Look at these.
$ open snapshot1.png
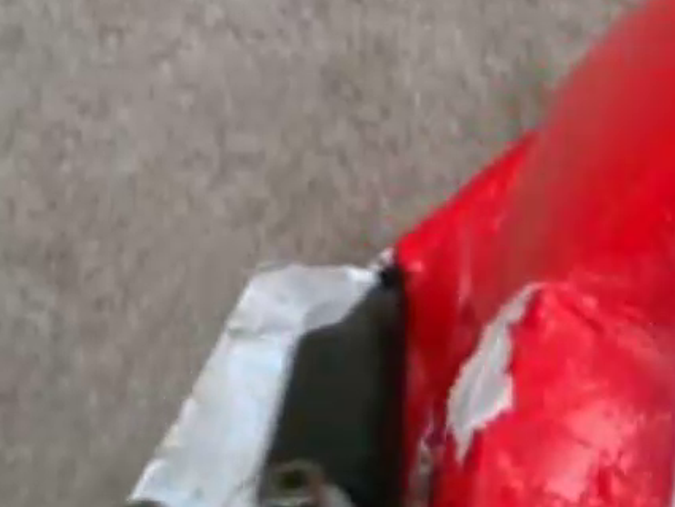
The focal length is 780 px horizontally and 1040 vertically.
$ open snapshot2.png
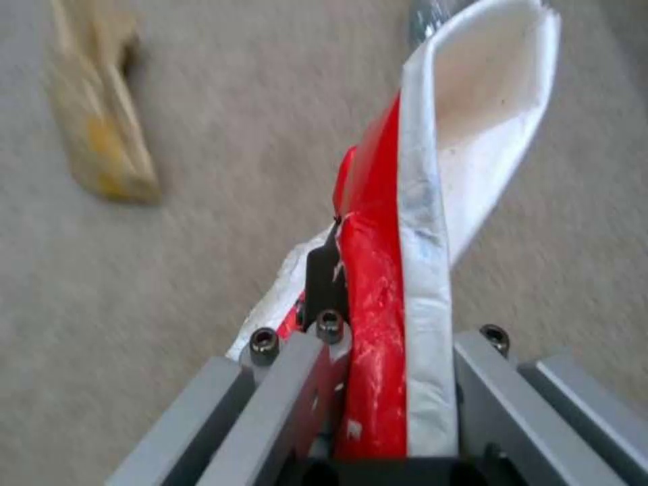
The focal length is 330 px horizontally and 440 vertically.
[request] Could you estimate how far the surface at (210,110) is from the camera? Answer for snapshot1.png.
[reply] 142mm
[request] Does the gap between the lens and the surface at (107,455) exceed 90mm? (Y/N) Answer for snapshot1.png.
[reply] Y
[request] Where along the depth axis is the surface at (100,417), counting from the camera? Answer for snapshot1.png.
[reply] 130mm
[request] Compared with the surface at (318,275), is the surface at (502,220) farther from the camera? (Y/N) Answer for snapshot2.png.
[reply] Y
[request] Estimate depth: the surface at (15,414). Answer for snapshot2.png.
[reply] 194mm
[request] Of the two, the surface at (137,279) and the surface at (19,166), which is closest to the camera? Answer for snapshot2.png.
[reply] the surface at (137,279)
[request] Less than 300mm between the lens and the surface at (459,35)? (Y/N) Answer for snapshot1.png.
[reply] Y
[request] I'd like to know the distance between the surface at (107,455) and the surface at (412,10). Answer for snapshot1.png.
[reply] 79mm
